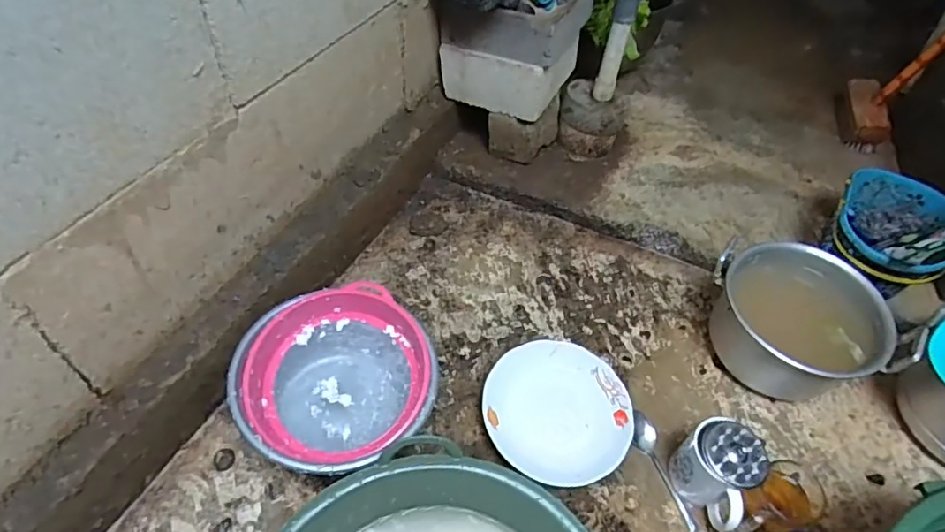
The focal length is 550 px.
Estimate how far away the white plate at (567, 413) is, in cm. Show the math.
Opposite edges: (481, 413), (633, 413)
Physical size ~ 20.4 cm
Apparent size = 633 - 481 = 152 px
Depth = focal length * physical size / apparent size = 550 * 20.4 / 152 = 73.8 cm
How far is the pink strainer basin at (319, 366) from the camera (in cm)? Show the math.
Opposite edges: (227, 378), (437, 378)
Physical size ~ 26.1 cm
Apparent size = 437 - 227 = 210 px
Depth = focal length * physical size / apparent size = 550 * 26.1 / 210 = 68.4 cm
